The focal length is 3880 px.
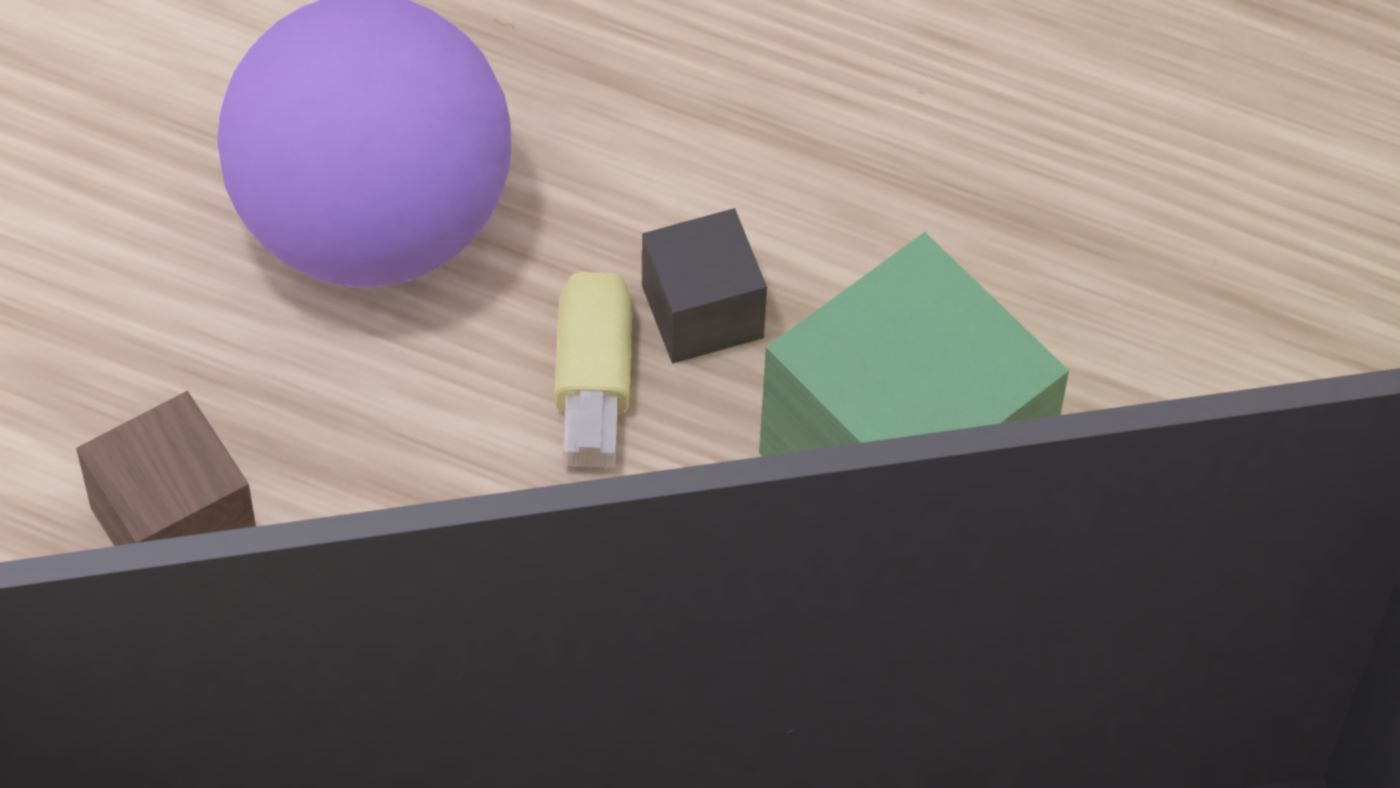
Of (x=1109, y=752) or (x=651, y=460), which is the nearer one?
(x=1109, y=752)

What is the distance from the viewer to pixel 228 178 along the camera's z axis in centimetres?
87.0

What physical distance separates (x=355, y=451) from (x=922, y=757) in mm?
162

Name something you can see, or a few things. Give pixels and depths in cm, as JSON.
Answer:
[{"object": "ball", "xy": [364, 141], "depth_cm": 84.9}]

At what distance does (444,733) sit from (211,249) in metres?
0.198

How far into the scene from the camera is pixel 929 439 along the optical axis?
0.688 meters

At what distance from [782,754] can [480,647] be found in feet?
0.293

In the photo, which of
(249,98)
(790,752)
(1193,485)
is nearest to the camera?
(1193,485)

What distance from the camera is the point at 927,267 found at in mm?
852

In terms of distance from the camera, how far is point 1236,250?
91.1cm

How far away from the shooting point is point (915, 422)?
0.832 meters

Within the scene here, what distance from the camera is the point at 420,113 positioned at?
33.57 inches

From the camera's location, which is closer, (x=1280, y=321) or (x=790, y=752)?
(x=790, y=752)

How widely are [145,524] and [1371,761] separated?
0.265 m

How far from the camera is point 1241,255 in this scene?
911mm

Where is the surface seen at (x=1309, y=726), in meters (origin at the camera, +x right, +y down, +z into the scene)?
(0.128, 0.070, 0.815)

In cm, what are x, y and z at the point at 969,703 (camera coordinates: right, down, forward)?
(5.4, 6.2, 77.7)

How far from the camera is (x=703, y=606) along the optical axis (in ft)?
2.363
